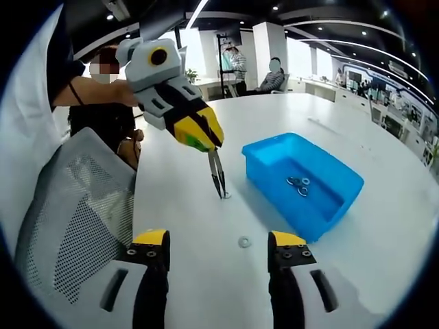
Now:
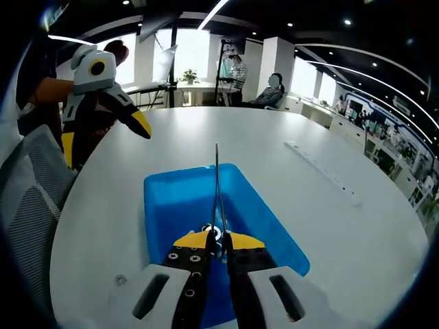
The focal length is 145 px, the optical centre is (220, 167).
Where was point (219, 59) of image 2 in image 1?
[218, 54]
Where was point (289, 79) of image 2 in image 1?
[285, 61]
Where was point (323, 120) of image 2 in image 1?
[327, 96]
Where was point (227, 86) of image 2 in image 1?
[232, 78]
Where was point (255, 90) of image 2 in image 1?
[256, 78]
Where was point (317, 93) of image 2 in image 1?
[315, 70]
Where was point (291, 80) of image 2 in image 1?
[287, 62]
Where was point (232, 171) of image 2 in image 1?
[294, 138]
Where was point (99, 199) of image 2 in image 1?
[180, 184]
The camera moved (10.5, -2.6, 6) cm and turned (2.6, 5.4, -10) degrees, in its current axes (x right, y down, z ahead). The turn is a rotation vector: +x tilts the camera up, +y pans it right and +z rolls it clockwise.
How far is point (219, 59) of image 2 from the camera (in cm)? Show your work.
Same point in image 1: (218, 54)
Lens distortion: too large to triangulate
Depth ≈ 150.7 cm
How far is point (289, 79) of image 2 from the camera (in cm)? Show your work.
Same point in image 1: (285, 61)
Lens distortion: too large to triangulate
Depth ≈ 347.1 cm
